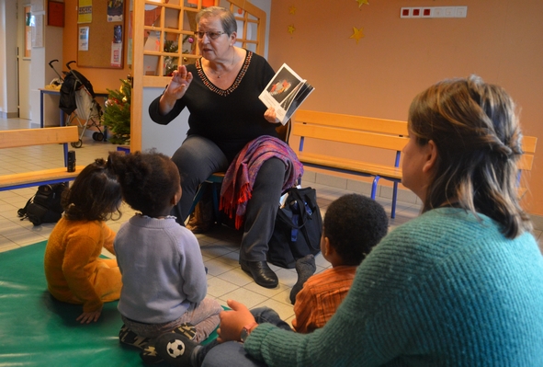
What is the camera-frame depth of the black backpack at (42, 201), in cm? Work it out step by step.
Edges: (17, 211), (63, 211)
Real span parallel to the image plane ≈ 28.8 cm
Apparent span = 63 - 17 = 46 px
Focal length ≈ 510 px
Depth = focal length · real span / apparent span = 510 · 28.8 / 46 = 319.3 cm
